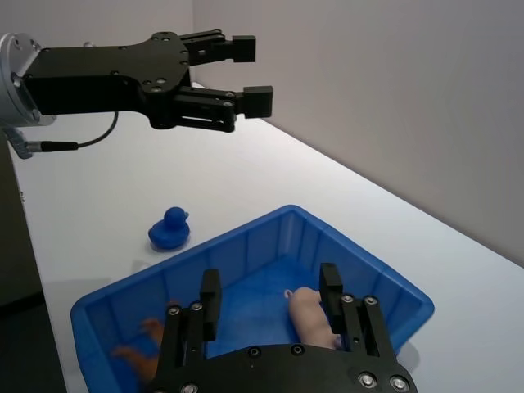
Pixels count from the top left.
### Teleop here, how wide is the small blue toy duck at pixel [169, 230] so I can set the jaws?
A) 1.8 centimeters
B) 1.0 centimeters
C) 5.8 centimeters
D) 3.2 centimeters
C)

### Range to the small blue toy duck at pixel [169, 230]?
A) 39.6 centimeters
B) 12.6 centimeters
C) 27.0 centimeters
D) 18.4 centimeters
A)

